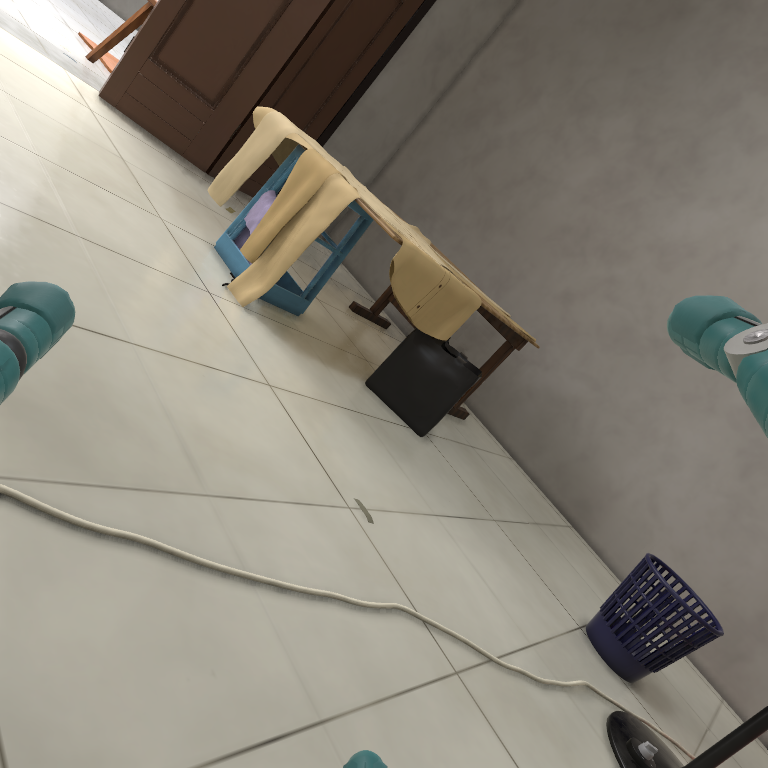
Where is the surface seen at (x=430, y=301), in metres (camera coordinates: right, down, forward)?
(0.145, -0.257, 1.955)

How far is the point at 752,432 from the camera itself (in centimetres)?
242.6

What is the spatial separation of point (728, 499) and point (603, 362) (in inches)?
29.44

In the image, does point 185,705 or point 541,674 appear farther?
point 541,674

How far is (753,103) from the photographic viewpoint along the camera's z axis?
2.684 metres

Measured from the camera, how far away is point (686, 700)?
198.5 cm

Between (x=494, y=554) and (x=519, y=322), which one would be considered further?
(x=519, y=322)

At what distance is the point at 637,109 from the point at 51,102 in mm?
2500

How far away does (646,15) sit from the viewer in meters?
3.043

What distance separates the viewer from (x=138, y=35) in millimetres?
2582

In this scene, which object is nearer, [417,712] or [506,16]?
[417,712]

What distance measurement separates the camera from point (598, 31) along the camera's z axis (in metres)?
3.167

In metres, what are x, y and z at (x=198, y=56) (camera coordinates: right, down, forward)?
(-0.798, -1.409, 2.695)

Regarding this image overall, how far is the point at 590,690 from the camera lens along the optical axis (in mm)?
1525

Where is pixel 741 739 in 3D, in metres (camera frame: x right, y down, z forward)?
(0.758, 0.754, 1.328)

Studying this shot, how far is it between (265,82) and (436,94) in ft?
3.879

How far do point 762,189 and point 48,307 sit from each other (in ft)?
10.013

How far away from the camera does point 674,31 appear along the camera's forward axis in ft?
9.670

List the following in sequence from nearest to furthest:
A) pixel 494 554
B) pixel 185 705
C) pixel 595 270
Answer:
pixel 185 705 → pixel 494 554 → pixel 595 270

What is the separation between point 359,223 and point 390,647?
4.704 ft

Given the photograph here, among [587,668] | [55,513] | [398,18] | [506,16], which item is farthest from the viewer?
[506,16]

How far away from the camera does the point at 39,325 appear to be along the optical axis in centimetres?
13.7

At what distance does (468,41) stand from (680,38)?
43.69 inches
